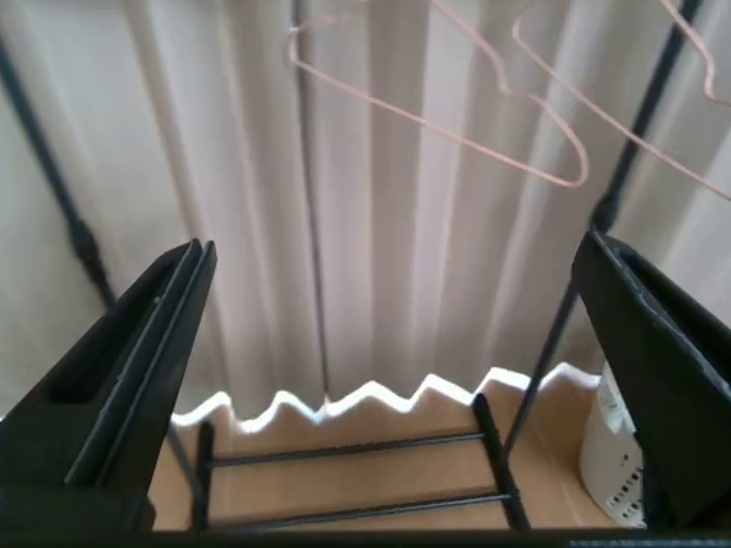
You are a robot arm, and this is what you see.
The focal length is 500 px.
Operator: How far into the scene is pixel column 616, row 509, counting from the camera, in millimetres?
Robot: 1144 mm
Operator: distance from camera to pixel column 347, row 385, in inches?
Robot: 53.8 in
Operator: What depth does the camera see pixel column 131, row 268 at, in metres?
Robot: 0.970 m
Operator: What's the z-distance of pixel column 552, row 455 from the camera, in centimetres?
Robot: 132.3 cm
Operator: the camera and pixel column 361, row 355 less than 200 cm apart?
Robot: Yes
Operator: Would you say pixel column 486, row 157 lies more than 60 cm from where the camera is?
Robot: Yes
